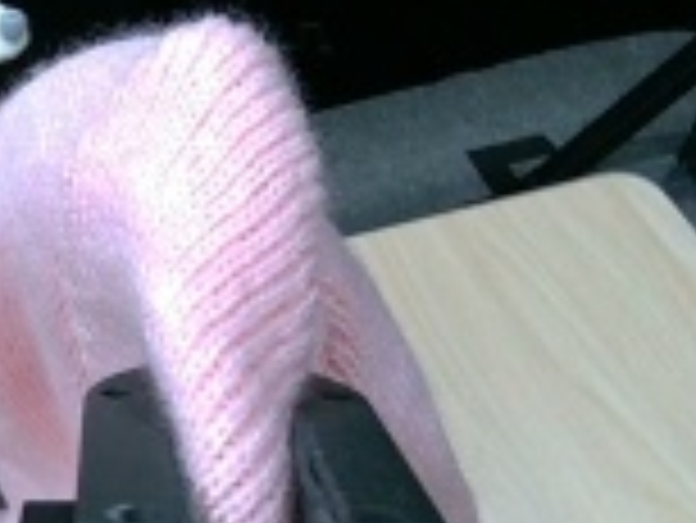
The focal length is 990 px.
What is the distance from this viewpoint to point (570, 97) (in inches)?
66.49

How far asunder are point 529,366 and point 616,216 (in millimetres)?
128

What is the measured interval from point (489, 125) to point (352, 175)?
236 mm

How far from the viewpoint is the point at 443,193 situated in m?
1.53

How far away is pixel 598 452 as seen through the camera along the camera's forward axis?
51.7 centimetres

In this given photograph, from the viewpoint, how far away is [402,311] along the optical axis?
22.40 inches

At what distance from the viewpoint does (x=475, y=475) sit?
0.50m

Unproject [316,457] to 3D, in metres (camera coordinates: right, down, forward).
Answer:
(-0.003, 0.017, 0.087)

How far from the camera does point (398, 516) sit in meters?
0.08

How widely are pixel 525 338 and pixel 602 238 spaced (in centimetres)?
9.1

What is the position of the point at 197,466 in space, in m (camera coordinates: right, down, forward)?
(-0.013, 0.018, 0.084)

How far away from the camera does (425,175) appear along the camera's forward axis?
155.8cm

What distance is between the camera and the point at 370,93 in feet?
4.66

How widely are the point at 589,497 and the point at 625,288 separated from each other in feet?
0.46
